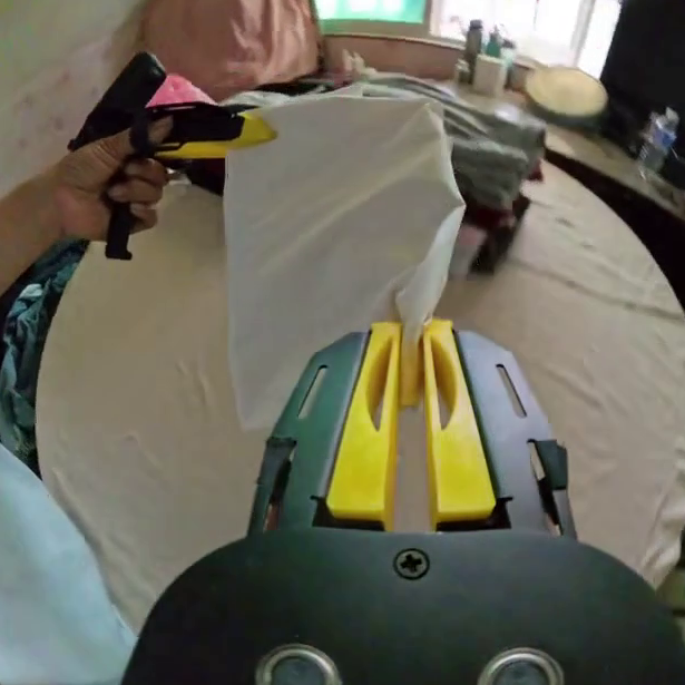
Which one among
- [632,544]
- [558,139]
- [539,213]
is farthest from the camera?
[558,139]

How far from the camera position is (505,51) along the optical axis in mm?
1000

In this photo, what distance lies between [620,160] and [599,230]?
60.1 cm

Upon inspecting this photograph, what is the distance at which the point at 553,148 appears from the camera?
31.86 inches

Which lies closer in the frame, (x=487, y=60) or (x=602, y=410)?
(x=602, y=410)

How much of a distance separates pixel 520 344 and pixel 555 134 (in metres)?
1.06

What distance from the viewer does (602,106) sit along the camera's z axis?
79.9 cm

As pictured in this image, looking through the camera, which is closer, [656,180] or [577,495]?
[577,495]

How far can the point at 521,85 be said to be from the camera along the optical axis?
3.613ft

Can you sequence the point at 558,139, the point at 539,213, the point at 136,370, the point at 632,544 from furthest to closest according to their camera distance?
the point at 558,139 > the point at 539,213 > the point at 136,370 > the point at 632,544

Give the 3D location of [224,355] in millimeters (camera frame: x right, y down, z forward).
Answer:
(-197, 23, 508)

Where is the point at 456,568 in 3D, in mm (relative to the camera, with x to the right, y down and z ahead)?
(18, 40, 43)

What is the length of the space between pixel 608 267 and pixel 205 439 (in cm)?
95.5

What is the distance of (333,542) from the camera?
0.05 meters

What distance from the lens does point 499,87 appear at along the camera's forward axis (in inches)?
42.29

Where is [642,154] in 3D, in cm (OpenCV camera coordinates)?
(122.1, -80.6, 74.3)

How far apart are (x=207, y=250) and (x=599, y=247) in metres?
1.00

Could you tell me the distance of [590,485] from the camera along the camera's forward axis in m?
0.37

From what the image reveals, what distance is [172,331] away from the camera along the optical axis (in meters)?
0.58

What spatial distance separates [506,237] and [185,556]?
2.771 feet

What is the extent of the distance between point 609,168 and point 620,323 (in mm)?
764

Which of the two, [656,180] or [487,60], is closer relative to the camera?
[656,180]

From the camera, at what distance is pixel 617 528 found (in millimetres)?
322
